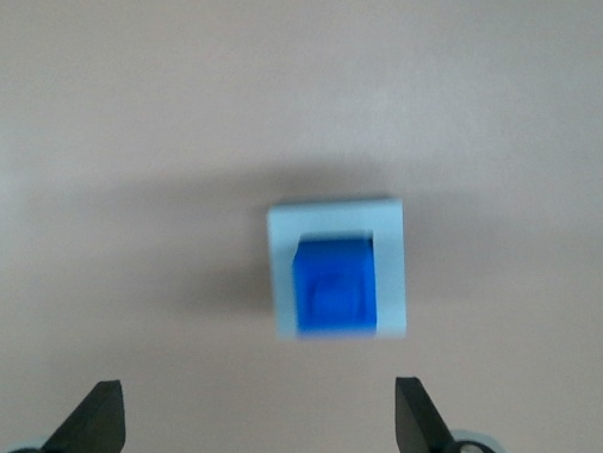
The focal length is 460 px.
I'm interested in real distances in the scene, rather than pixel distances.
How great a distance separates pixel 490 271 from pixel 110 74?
14.52 inches

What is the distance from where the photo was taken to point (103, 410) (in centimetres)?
12.4

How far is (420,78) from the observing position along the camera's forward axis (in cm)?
37.4

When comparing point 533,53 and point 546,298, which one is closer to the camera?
point 533,53

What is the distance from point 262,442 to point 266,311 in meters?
0.13

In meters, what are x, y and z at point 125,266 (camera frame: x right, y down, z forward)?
(-0.161, 0.036, 0.417)

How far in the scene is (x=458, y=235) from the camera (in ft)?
1.29

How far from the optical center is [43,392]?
1.454ft

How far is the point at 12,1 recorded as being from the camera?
38.7 cm

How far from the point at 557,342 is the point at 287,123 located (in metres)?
0.30

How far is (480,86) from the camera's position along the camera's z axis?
37.2 centimetres

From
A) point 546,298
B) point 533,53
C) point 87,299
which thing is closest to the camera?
point 533,53

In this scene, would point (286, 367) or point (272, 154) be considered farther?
point (286, 367)

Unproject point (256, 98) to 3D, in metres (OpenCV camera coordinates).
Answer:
(-0.038, -0.109, 0.386)

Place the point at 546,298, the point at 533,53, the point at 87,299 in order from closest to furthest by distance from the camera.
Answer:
the point at 533,53 < the point at 546,298 < the point at 87,299

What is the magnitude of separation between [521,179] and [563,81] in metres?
0.08

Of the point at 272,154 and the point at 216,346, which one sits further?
the point at 216,346

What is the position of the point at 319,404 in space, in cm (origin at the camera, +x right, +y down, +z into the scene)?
(1.7, 16.4, 42.6)

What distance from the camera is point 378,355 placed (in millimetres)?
415

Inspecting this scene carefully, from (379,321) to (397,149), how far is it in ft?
0.48

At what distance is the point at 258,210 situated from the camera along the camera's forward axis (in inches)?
15.77

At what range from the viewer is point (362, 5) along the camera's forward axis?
1.209 feet

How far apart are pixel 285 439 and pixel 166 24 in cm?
38.8
